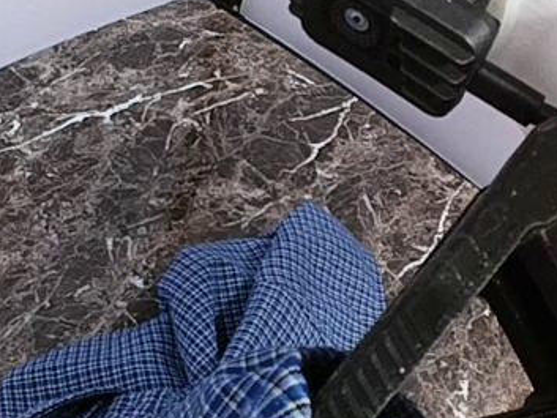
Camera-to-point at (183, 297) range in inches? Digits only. 13.9
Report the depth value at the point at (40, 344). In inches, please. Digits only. 14.7
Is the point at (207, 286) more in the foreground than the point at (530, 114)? no
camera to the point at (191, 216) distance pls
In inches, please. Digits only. 19.3
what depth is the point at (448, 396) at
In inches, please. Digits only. 17.3
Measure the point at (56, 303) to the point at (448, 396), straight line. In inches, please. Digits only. 13.4
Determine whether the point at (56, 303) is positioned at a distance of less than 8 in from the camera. no
